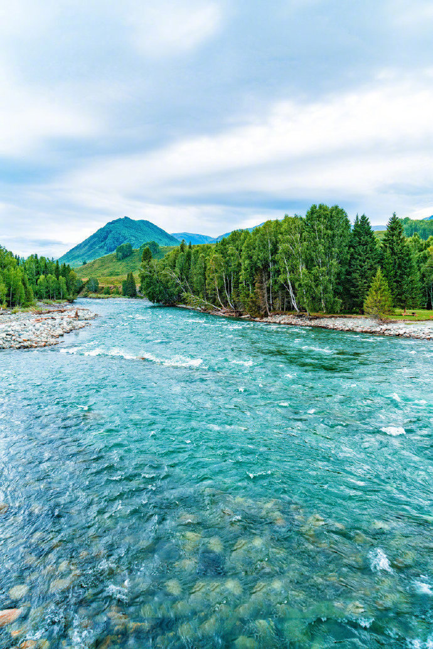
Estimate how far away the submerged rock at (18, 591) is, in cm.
575.0
